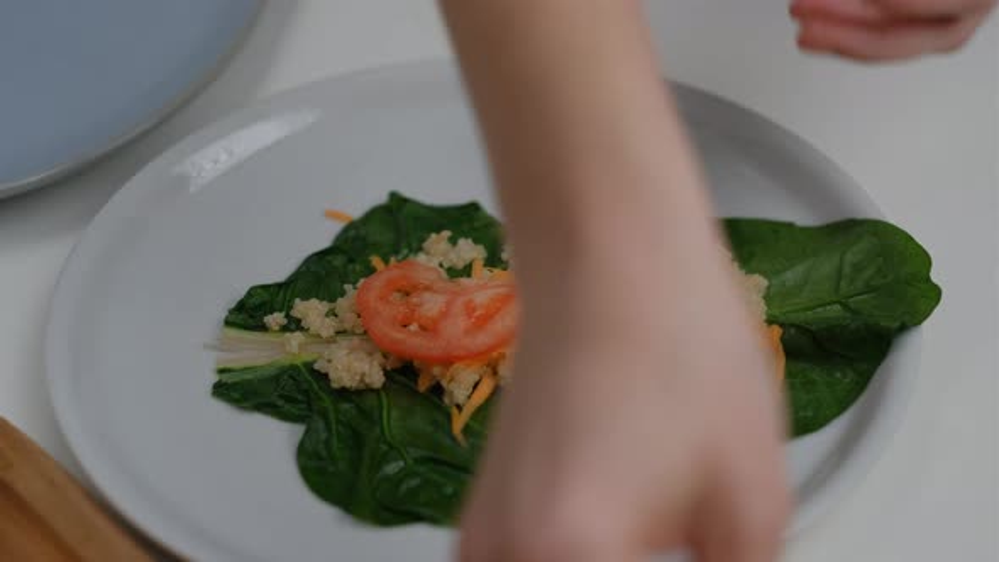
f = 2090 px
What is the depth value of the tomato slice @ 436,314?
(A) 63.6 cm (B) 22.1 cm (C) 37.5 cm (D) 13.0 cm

(A) 63.6 cm

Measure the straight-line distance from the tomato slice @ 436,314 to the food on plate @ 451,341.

1.4 cm

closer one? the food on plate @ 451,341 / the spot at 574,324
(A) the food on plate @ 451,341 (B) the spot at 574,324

(B) the spot at 574,324

